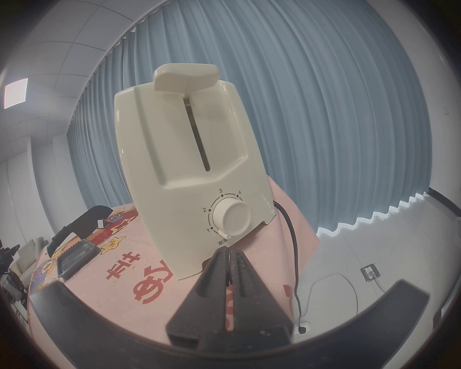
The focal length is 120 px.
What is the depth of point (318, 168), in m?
0.772
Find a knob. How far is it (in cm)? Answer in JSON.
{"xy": [231, 213], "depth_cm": 9.0}
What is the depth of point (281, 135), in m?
0.747
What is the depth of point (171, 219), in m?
0.081
